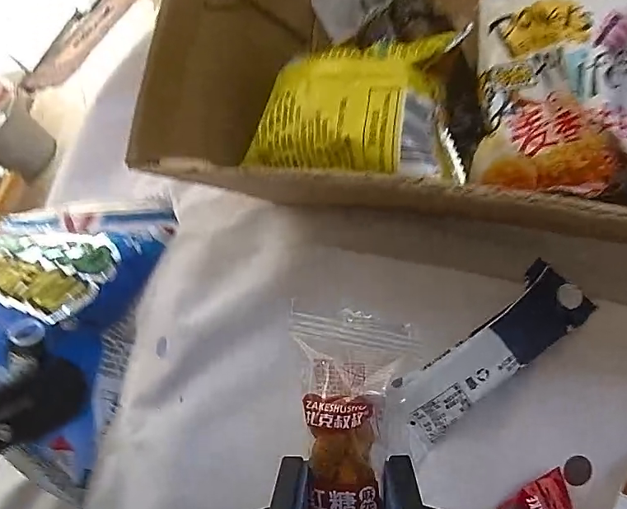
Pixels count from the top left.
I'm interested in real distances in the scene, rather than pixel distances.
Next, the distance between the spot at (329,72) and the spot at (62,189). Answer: 261 mm.
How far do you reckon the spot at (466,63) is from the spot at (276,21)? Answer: 101 mm.
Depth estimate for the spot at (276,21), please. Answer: 243 mm.
